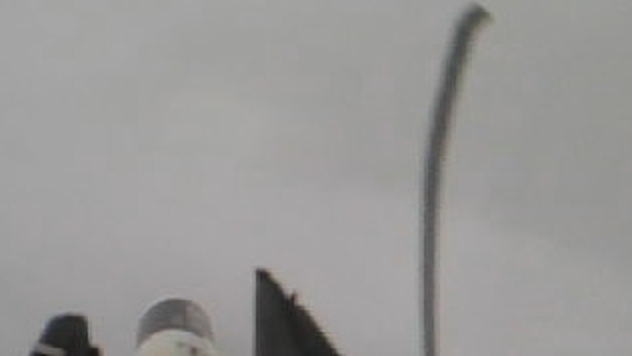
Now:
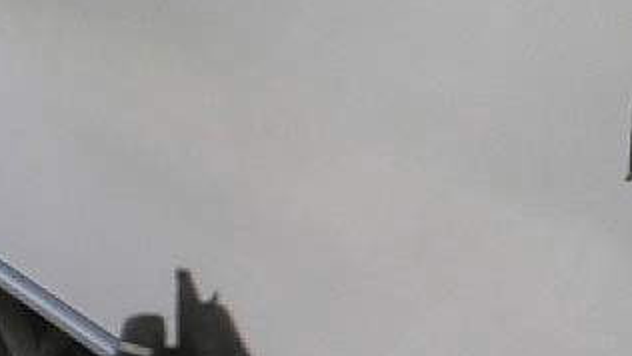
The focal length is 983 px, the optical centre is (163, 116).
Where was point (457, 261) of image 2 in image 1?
out of view
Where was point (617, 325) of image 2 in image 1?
out of view
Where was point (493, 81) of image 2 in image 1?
[246, 252]
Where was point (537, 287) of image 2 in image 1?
out of view
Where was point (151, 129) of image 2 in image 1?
out of view
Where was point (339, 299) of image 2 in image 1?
out of view
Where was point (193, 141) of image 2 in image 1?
out of view
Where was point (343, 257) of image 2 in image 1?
out of view
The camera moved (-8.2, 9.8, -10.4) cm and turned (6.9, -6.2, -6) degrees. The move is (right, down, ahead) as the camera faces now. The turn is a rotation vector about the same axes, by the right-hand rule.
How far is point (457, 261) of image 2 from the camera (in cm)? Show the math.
In image 1: out of view, so can't triangulate
Depth ≈ 42.5 cm
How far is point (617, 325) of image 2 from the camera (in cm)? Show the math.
In image 1: out of view, so can't triangulate
Depth ≈ 38.3 cm
